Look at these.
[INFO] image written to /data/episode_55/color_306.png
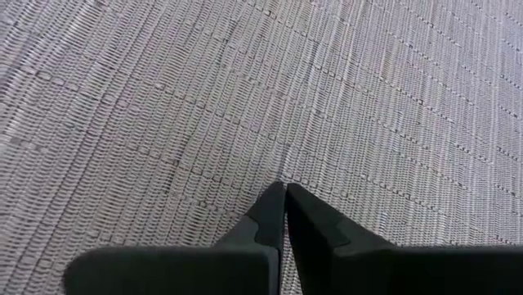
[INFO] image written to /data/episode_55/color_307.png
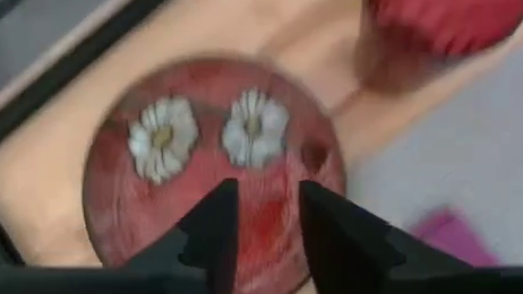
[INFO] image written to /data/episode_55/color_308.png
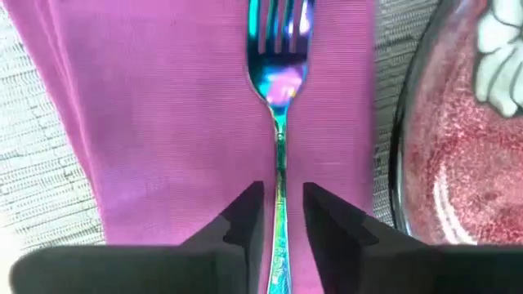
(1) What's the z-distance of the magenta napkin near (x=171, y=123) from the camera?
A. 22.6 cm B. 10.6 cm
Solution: B.
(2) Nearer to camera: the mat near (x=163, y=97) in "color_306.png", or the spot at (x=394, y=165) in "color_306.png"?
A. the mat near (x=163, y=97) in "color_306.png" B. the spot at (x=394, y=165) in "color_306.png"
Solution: A.
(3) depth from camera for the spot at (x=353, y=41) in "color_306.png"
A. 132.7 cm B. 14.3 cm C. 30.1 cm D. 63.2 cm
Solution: B.
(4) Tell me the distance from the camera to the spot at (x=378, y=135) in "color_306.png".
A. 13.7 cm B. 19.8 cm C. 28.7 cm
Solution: A.
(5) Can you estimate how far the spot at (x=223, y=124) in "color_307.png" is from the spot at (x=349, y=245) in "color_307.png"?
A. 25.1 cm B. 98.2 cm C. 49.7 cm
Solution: A.
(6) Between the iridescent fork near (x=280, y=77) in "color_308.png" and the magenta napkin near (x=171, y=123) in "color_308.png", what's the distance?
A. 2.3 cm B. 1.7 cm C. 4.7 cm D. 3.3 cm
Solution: C.
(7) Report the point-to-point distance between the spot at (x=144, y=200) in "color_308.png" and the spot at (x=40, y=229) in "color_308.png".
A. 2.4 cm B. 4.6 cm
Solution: B.
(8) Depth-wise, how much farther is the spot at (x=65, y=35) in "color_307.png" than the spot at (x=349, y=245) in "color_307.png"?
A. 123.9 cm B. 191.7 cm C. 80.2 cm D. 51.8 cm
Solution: A.
